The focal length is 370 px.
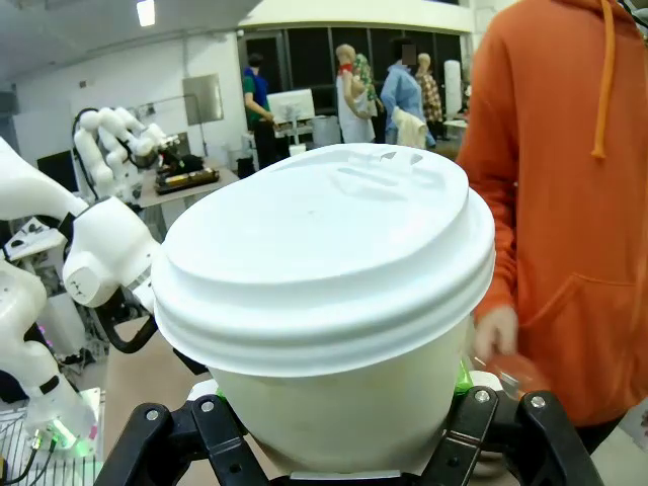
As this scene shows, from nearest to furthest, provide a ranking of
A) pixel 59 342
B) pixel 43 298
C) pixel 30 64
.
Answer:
pixel 43 298
pixel 59 342
pixel 30 64

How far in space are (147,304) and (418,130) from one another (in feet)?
8.207

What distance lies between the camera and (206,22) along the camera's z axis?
4.711 metres

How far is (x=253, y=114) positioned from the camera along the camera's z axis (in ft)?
13.423

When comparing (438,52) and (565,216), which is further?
(438,52)

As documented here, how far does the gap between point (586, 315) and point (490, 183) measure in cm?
24.6

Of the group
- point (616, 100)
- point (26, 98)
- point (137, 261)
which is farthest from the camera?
point (26, 98)

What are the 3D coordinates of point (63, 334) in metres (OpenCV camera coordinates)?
(-1.578, 0.506, 1.802)

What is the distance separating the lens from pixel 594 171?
33.5 cm

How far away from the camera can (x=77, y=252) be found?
45.6cm

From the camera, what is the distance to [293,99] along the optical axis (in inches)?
186.01

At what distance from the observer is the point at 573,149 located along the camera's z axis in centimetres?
35.2

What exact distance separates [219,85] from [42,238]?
4.641 meters

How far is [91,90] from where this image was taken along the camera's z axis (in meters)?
4.707

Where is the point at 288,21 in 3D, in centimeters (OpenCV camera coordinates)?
(-61.1, -390.9, 543.7)

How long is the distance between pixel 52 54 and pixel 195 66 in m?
2.435

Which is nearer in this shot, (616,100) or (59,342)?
(616,100)

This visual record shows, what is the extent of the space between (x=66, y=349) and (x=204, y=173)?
141.0 cm

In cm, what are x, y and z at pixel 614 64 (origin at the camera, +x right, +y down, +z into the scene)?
(31.8, -20.5, 27.3)

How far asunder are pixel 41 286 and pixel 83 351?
1.671 m

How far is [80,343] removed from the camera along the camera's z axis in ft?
6.279

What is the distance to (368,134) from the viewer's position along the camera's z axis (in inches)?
122.95

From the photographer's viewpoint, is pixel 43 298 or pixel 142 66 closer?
pixel 43 298
